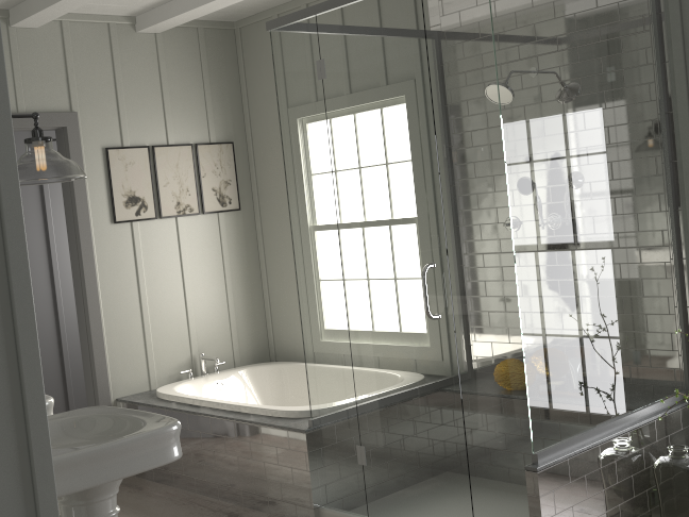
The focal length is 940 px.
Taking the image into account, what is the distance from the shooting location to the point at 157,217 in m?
5.82

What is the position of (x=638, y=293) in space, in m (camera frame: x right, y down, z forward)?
(1.24, 0.15, 4.14)

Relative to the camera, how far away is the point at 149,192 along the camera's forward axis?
577 centimetres

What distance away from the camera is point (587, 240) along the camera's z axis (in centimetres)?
387

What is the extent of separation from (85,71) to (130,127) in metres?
0.43

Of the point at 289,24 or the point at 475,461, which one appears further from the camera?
the point at 289,24

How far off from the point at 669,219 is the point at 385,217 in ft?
4.35

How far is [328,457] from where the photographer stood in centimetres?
437

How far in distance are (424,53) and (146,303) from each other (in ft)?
9.06

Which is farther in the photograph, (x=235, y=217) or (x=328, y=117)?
(x=235, y=217)

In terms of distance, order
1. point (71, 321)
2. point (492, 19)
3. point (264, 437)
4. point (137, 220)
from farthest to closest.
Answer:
1. point (71, 321)
2. point (137, 220)
3. point (264, 437)
4. point (492, 19)

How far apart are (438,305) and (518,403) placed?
49 cm

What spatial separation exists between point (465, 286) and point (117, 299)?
2643 millimetres

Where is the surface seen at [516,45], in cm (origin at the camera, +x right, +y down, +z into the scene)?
(63, -79, 358)

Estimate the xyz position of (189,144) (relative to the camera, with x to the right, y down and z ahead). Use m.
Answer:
(-1.00, -0.74, 5.99)

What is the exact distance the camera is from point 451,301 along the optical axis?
3.76 m

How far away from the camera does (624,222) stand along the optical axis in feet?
13.4

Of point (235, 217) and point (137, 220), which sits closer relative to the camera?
point (137, 220)

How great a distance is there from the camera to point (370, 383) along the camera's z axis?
4123mm

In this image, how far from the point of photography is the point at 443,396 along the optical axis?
3.84 metres

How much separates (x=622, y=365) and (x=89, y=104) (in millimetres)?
3330

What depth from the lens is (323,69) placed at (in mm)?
4098

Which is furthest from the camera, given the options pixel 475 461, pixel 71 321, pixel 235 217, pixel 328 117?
pixel 71 321
